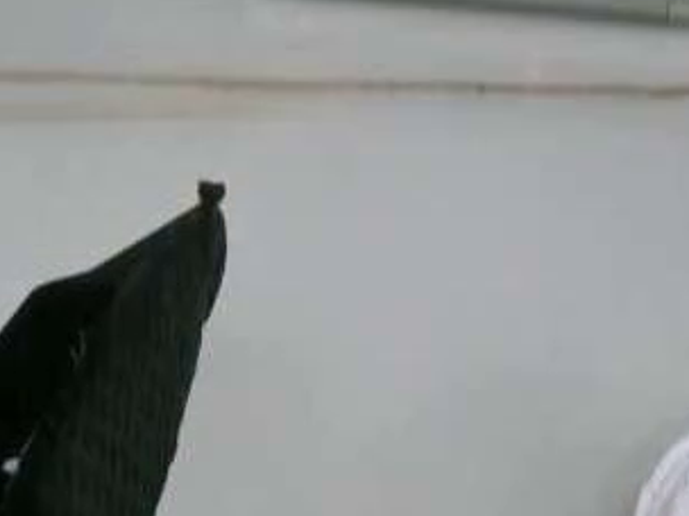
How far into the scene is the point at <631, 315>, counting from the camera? Somewhere near 30.9 centimeters.
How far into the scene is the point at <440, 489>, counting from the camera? Somewhere near 27.7 centimeters.
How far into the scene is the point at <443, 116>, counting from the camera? Somewhere near 40.8 centimeters.
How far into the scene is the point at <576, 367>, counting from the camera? Somewhere near 29.9 centimeters.
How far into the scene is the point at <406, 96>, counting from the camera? Somewhere near 42.3 centimeters.
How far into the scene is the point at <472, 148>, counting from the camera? Somewhere near 38.9 centimeters.
